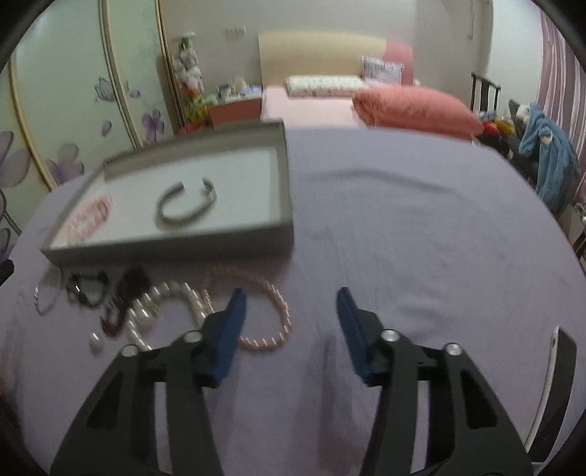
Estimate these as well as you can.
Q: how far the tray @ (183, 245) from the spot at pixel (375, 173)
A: 21.3 cm
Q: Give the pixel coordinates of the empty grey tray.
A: I can't spot any empty grey tray.
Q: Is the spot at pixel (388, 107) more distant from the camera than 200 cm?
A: no
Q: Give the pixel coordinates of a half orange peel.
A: I'd need a view that shows the half orange peel, and this one doesn't.
